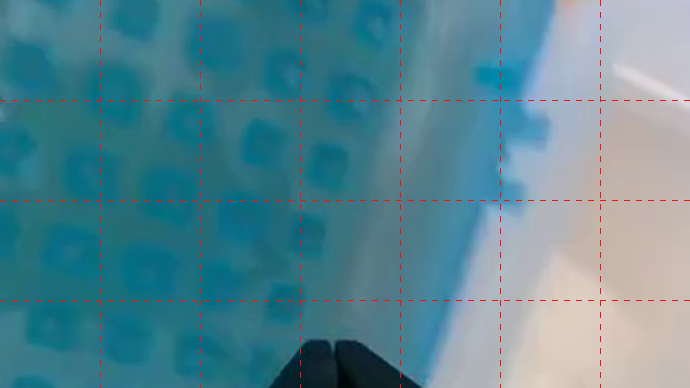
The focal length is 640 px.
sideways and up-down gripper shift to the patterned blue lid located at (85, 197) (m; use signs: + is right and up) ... [-0.05, 0.02]
